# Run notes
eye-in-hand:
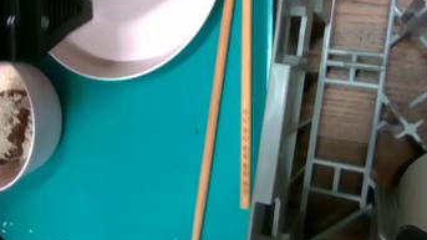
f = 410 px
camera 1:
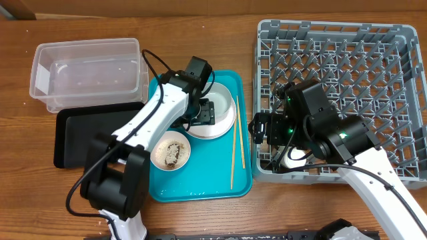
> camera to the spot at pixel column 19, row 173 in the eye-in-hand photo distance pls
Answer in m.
0.317 m
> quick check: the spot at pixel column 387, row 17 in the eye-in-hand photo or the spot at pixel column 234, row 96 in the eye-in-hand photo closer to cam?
the spot at pixel column 387, row 17 in the eye-in-hand photo
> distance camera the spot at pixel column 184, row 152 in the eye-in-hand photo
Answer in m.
0.315 m
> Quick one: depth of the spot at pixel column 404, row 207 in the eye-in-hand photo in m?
0.214 m
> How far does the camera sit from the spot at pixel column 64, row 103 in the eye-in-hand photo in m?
0.353 m
